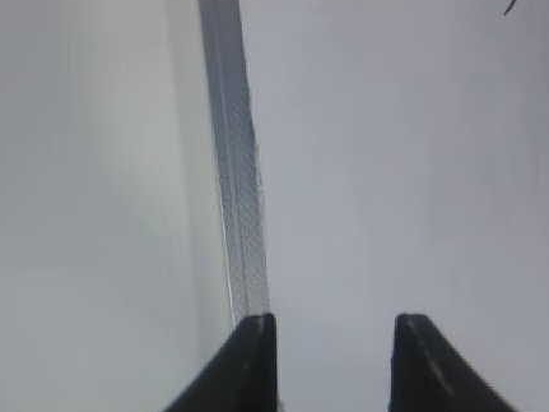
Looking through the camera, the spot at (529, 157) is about 12.6 inches away.
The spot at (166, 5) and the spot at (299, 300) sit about 6.4 inches from each other.
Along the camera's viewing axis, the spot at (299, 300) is 12.8 inches out.
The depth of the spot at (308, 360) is 12.8 inches.
